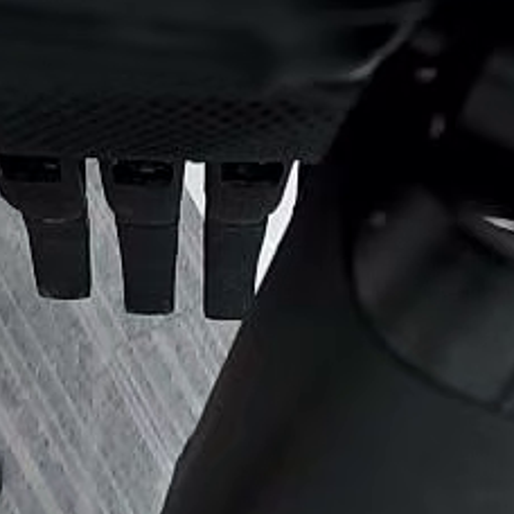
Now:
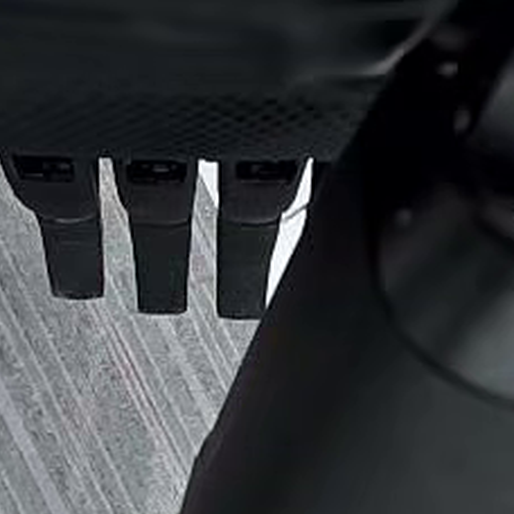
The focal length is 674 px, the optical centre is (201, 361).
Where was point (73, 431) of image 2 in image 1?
[79, 460]
